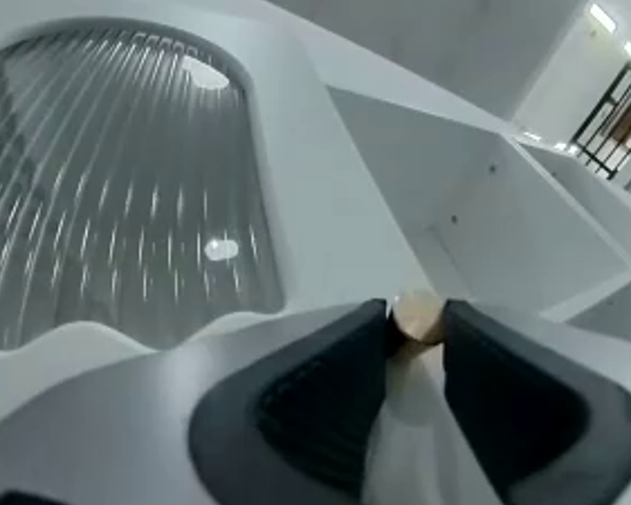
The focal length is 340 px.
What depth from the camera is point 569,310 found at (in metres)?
0.240

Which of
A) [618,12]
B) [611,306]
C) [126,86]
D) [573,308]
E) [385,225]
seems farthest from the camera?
[618,12]

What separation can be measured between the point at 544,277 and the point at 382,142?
321 mm

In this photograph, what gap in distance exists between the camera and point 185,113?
0.556ft

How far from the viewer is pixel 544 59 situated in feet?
13.416

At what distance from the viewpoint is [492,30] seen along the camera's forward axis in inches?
163.16

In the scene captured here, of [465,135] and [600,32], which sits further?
[600,32]

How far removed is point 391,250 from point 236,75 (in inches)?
5.28

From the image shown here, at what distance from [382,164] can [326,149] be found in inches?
13.53

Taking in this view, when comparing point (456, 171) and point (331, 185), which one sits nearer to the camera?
point (331, 185)

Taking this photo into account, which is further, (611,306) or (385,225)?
(611,306)

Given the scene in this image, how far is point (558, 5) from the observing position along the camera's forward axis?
345.0 cm

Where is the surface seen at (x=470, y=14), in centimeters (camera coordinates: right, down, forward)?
(232.9, -368.0, 404.6)

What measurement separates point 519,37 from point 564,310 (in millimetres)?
5956

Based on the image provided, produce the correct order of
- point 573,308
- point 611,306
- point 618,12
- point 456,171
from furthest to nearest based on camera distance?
1. point 618,12
2. point 456,171
3. point 611,306
4. point 573,308

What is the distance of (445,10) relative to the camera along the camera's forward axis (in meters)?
3.968

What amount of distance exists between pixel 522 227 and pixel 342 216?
45.8 cm

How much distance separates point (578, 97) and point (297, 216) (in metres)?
8.176

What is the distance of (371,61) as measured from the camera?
1.343 meters

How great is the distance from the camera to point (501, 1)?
3748mm

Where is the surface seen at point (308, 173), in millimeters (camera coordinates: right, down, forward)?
(-4, -34, 152)

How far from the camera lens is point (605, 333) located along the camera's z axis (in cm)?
37.0

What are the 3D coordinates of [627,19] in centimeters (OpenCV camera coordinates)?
(602.9, -425.1, 372.4)
